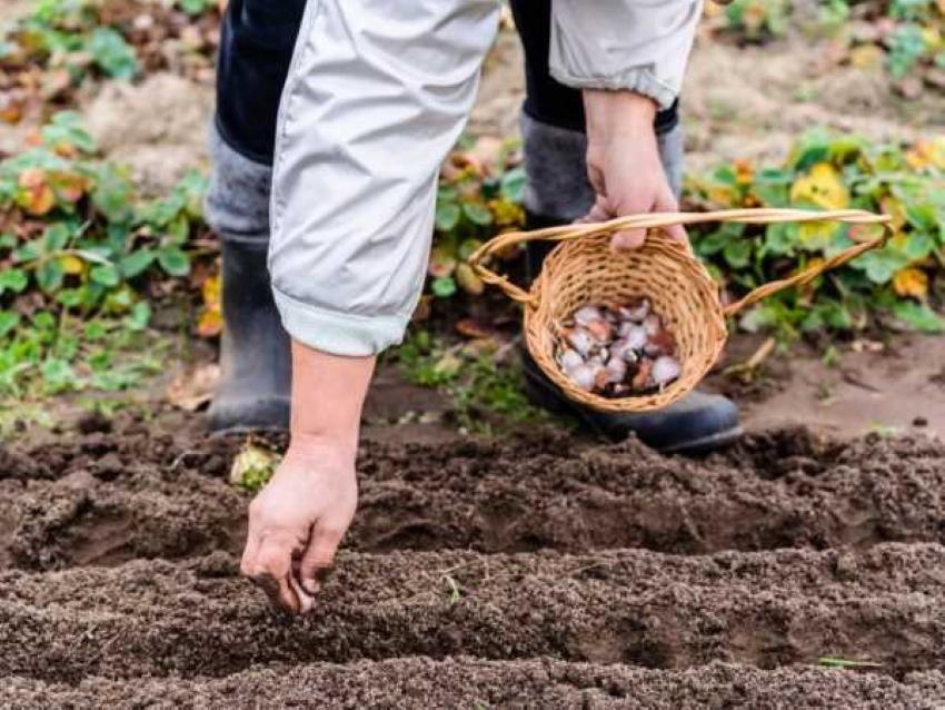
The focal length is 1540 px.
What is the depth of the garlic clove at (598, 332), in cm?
267.0
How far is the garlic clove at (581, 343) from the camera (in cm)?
263.7
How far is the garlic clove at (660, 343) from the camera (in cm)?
265.2
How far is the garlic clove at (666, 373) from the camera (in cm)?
259.6
